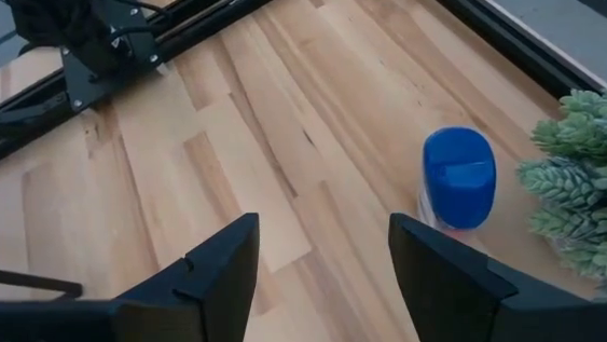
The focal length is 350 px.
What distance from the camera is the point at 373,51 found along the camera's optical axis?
14.85 inches

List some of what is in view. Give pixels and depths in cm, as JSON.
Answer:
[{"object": "plant", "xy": [589, 175], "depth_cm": 18.8}, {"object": "blue bottle", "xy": [457, 180], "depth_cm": 20.8}]

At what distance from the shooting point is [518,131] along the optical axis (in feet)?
1.005

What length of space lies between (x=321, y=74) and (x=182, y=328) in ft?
1.161

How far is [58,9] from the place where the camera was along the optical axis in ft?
1.087

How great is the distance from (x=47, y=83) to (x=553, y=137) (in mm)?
552

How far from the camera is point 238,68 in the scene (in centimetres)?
41.1

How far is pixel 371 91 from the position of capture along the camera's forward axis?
356 mm

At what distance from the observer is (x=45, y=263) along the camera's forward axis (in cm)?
35.7

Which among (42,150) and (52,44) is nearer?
(52,44)

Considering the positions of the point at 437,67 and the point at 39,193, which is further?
the point at 39,193

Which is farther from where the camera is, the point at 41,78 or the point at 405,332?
the point at 41,78

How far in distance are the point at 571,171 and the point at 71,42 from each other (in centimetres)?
45.9

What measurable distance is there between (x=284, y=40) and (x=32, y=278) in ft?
1.130

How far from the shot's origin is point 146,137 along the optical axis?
0.398 meters

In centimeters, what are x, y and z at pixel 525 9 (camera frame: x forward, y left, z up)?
(138.4, -88.3, 64.3)

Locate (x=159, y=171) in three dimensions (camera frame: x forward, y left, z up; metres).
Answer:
(0.374, 0.157, 0.000)

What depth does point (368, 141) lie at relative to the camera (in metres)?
0.333
